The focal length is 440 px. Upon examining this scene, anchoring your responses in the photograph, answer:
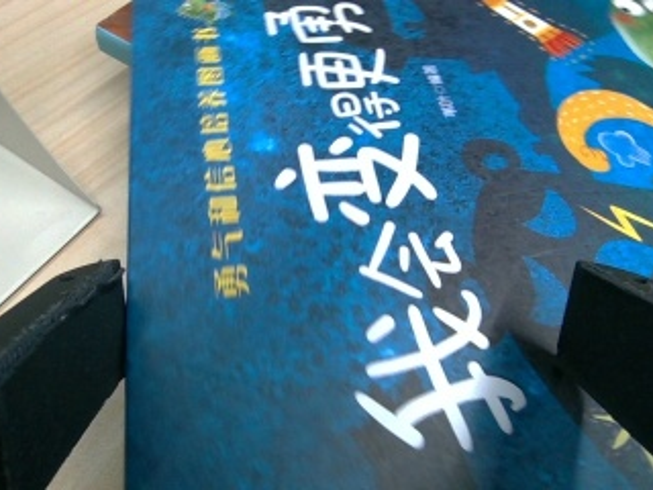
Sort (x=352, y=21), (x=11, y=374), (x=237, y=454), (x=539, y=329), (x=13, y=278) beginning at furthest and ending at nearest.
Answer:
(x=352, y=21) → (x=13, y=278) → (x=539, y=329) → (x=237, y=454) → (x=11, y=374)

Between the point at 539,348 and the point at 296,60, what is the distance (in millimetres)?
105

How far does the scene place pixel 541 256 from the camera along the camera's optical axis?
0.105 metres

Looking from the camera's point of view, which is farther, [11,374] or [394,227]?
[394,227]

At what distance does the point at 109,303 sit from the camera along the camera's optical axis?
7.6 cm

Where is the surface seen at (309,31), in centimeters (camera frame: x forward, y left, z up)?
(14.9, 0.6, 7.2)

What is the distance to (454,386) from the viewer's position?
8.7 centimetres

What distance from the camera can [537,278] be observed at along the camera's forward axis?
10.2cm

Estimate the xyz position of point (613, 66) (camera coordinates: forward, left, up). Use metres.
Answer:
(0.166, -0.104, 0.065)

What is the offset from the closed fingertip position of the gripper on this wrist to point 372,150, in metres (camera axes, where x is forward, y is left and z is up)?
(0.004, -0.008, 0.032)

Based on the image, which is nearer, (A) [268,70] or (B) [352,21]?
(A) [268,70]

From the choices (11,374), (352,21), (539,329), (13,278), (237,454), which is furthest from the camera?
(352,21)

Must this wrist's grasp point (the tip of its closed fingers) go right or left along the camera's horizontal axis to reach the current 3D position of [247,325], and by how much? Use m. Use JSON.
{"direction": "left", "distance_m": 0.019}

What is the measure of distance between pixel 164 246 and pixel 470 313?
67mm

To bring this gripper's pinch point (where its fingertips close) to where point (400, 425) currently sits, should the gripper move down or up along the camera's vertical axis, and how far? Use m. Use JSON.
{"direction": "down", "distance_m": 0.026}

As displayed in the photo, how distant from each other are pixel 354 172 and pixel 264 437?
0.211 ft

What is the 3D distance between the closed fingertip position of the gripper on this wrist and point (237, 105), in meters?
0.054

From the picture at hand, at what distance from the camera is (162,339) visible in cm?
8.4

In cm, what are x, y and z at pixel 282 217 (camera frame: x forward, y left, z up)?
(10.0, 1.0, 0.6)

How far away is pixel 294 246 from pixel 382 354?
29mm

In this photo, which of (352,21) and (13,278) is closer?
(13,278)

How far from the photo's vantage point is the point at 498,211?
11.1 centimetres

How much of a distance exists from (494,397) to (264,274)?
2.03 inches

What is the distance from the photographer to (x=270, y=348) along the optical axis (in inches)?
3.36

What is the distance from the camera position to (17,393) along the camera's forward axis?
5.4 centimetres

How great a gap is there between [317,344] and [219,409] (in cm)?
2.2

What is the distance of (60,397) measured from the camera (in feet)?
0.205
